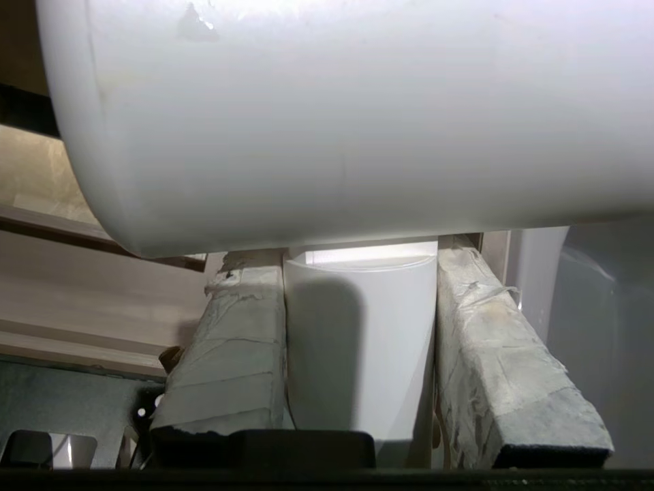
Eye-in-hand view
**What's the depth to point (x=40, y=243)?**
The camera is 0.71m from point (x=40, y=243).

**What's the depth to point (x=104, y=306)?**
The camera is 0.74m from point (x=104, y=306).

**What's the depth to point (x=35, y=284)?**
The camera is 0.70m from point (x=35, y=284).

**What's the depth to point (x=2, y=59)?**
The camera is 0.51m from point (x=2, y=59).

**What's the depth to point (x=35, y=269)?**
The camera is 0.70m from point (x=35, y=269).

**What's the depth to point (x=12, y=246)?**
The camera is 0.69m from point (x=12, y=246).

